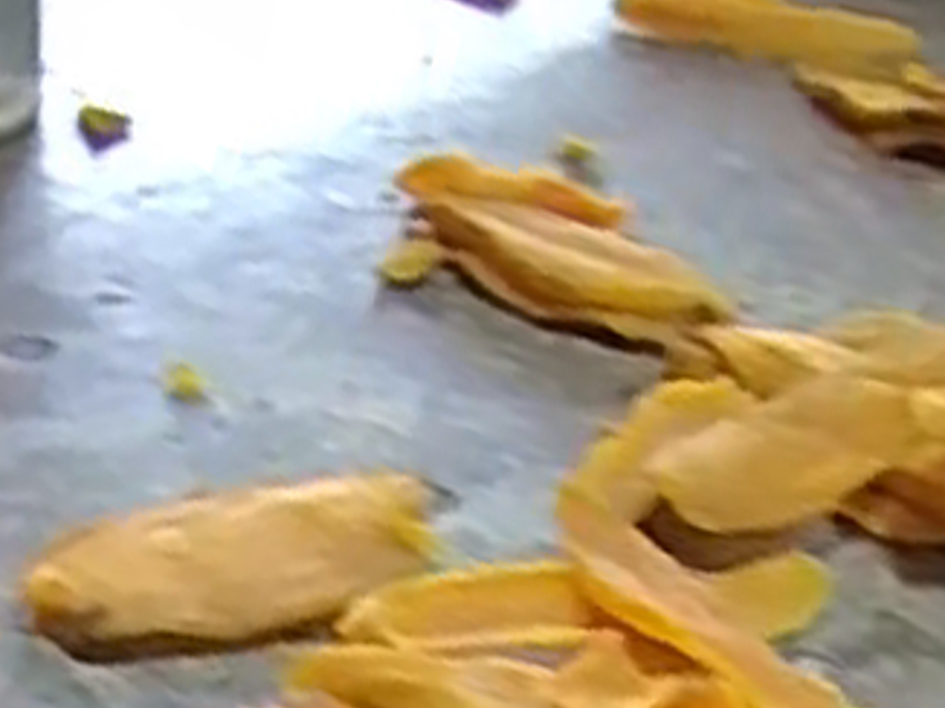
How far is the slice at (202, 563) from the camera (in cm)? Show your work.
Edge pixels: (22, 599), (433, 540)
Actual span ~ 10.2 cm
Span in pixels = sqrt((433 - 22)**2 + (599 - 540)**2) = 415 px
Focal length ~ 2130 px
Depth = focal length * actual span / span in pixels = 2130 * 10.2 / 415 = 52.4 cm
